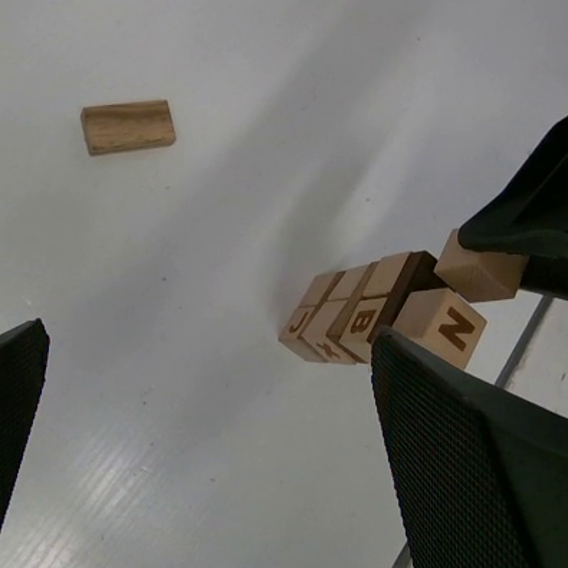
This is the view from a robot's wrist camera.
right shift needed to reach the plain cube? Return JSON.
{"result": true}
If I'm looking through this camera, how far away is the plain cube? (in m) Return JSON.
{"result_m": 0.27}
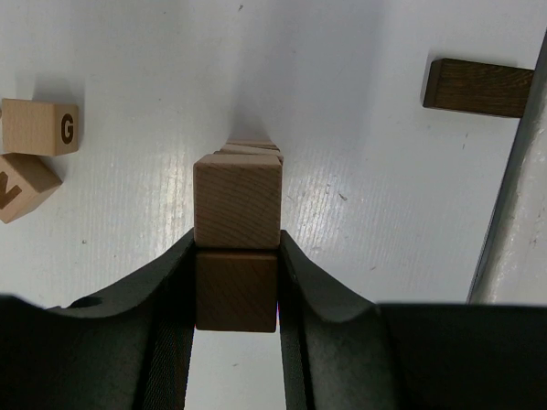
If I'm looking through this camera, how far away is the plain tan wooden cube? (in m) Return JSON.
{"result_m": 0.12}
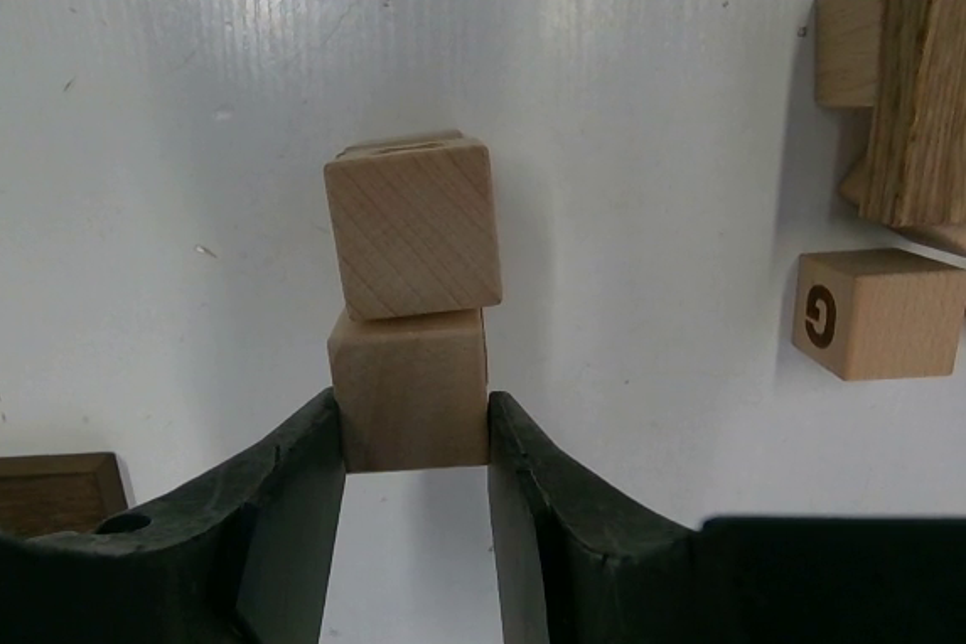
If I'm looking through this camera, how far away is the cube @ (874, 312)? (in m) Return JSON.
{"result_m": 0.17}
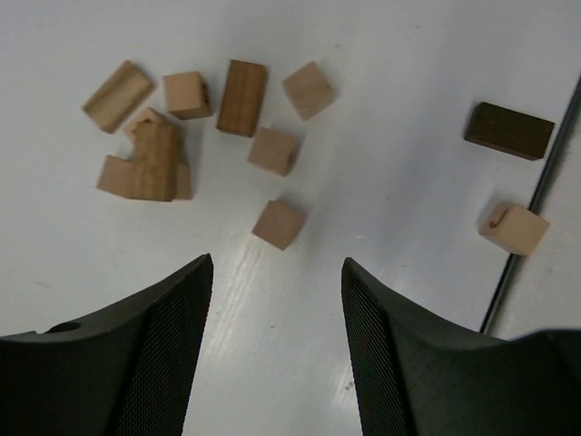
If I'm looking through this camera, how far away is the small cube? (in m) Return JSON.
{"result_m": 0.28}
